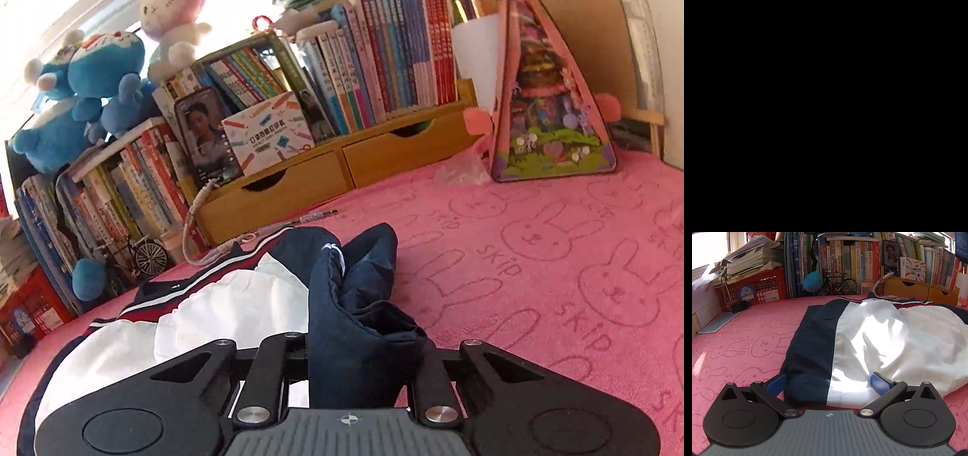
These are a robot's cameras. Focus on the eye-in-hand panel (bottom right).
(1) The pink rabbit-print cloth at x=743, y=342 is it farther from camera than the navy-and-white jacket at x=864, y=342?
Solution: Yes.
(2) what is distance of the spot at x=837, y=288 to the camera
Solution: 46.3 centimetres.
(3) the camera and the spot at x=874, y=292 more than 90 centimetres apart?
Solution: No.
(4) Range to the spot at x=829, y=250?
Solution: 38.9 centimetres.
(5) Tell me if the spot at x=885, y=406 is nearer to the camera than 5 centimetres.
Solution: No.
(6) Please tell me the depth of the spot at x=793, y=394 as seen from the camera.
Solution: 12.1 centimetres.
